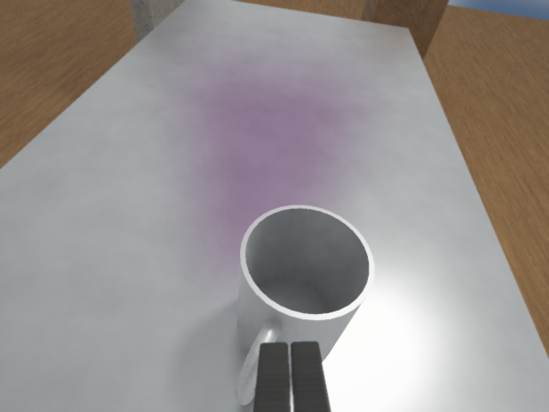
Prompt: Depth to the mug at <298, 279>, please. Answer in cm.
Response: Close to 28.5 cm.

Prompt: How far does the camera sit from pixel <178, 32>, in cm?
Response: The depth is 64.3 cm.

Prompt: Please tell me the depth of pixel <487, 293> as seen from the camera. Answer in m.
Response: Its depth is about 0.305 m.

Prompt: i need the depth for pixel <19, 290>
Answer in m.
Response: 0.262 m or so.

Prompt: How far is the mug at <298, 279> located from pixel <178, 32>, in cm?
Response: 58.1 cm or so.

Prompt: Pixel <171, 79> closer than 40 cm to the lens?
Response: no

